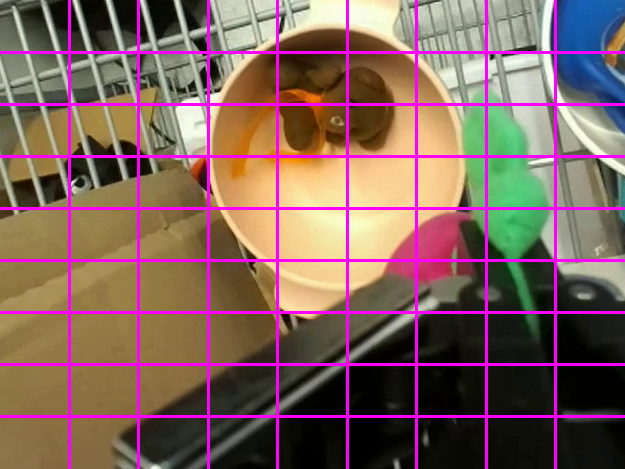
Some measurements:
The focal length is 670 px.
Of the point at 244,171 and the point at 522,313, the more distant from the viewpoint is the point at 244,171.
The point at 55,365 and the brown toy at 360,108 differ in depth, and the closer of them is the point at 55,365.
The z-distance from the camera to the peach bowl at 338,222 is 34.3 centimeters.
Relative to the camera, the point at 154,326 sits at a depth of 30.5 centimeters.
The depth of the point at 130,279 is 30.1 centimeters.
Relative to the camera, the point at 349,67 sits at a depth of 30.7 centimeters.
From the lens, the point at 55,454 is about 25.2 centimeters away.
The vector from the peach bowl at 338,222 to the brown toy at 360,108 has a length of 6.5 centimeters.
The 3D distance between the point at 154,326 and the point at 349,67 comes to 14.5 centimeters.
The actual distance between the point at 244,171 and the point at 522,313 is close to 23.4 centimeters.
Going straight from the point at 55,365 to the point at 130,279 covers 5.3 centimeters.
